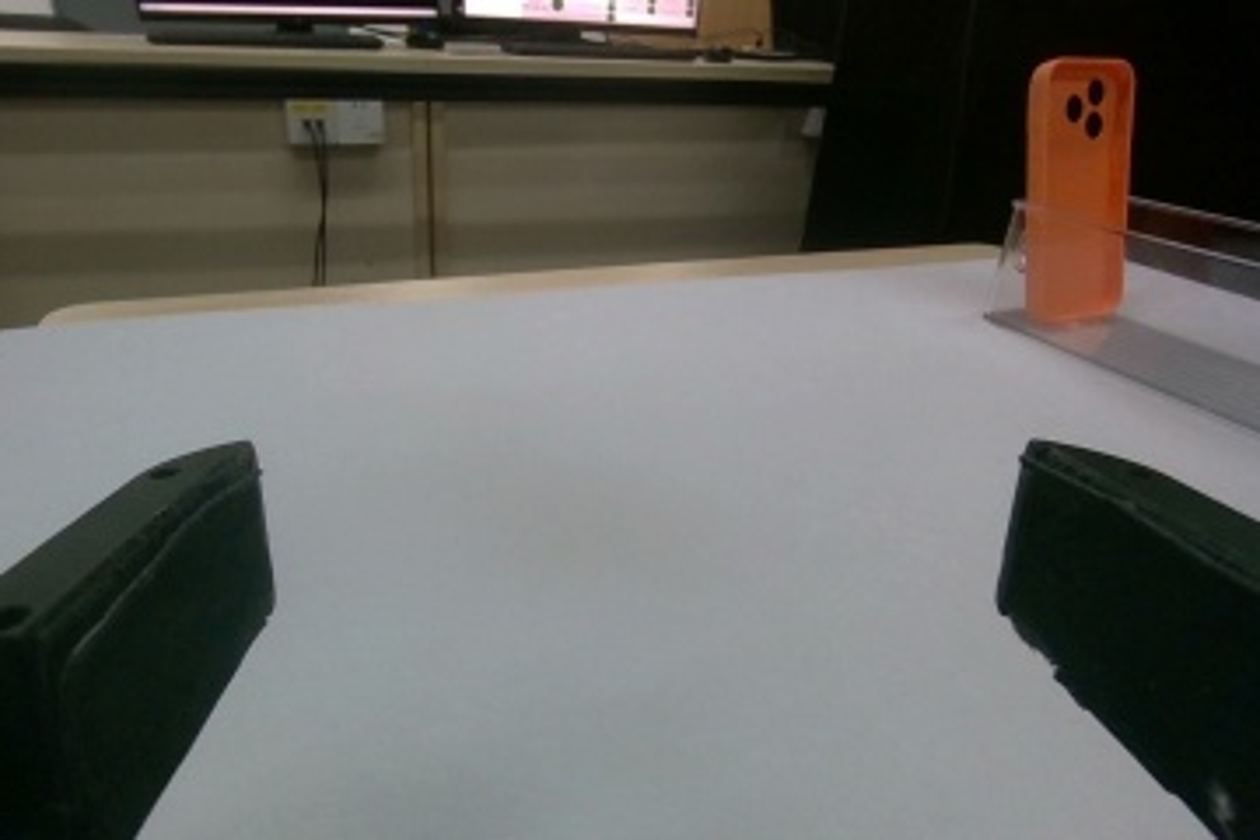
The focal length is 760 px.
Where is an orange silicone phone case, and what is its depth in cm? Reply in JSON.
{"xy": [1079, 117], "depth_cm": 45.1}
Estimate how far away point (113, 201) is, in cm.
129.9
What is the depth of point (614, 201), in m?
1.69
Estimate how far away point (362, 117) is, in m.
1.37
